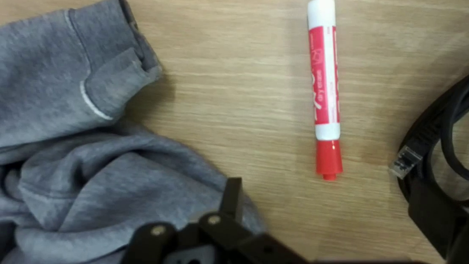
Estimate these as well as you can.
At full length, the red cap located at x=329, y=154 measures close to 0.03 metres.
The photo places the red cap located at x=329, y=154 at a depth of 0.21 metres.
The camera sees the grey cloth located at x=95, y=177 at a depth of 0.18 metres.
